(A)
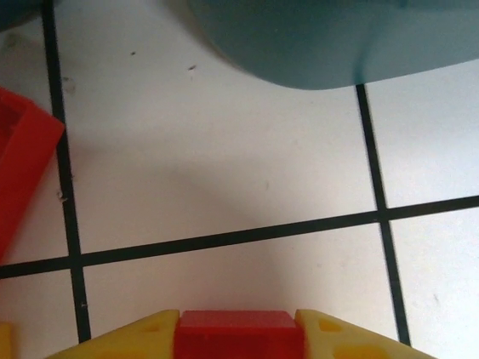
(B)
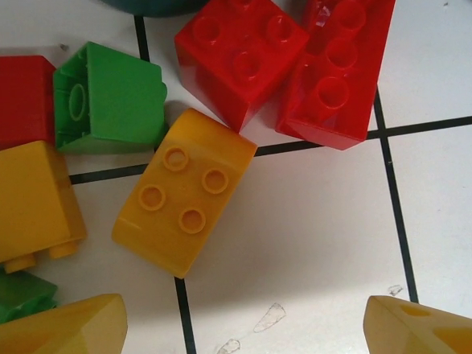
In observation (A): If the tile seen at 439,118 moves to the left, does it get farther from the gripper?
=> no
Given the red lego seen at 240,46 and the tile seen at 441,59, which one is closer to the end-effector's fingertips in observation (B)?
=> the red lego
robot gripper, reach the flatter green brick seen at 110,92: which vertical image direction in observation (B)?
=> up
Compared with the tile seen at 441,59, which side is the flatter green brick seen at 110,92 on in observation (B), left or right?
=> left
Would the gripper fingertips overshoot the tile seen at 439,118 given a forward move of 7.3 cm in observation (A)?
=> yes
